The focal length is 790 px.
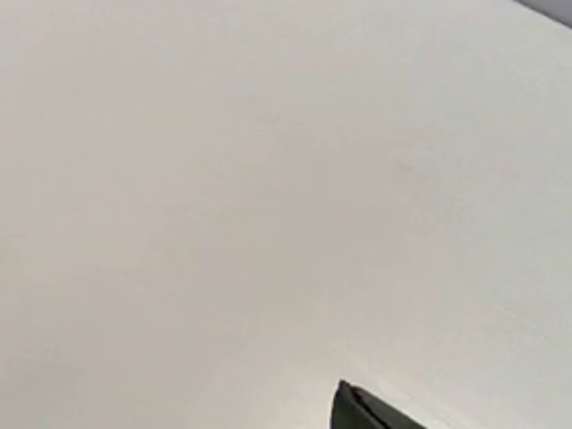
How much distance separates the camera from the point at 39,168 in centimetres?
66.1

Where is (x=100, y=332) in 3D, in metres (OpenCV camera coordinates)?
(-0.137, 0.087, 0.571)

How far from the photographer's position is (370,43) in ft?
2.234

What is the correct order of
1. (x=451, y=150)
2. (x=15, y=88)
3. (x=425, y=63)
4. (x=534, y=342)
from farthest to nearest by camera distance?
1. (x=15, y=88)
2. (x=425, y=63)
3. (x=451, y=150)
4. (x=534, y=342)

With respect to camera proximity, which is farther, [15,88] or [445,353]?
[15,88]

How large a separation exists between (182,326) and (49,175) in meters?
0.193

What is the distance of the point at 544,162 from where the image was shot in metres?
0.600

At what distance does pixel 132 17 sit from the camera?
0.740 meters

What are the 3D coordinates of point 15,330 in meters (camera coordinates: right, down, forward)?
(-0.207, 0.088, 0.580)

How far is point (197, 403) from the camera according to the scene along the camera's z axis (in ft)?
1.748

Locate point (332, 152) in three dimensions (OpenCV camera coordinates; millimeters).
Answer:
(33, -45, 629)

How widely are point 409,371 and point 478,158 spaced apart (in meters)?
0.171

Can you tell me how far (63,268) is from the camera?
605 mm

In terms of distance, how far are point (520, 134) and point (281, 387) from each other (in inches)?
10.02

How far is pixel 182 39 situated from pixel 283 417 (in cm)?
35.9

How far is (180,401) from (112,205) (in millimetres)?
181

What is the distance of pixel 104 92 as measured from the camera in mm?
696

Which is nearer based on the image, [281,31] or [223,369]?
[223,369]

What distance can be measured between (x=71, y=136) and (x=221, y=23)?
165 millimetres

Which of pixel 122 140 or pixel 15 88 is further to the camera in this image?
pixel 15 88

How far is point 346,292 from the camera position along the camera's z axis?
56.5cm

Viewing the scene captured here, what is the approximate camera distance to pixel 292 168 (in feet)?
2.055

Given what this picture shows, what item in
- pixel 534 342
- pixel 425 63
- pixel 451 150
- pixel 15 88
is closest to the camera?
pixel 534 342
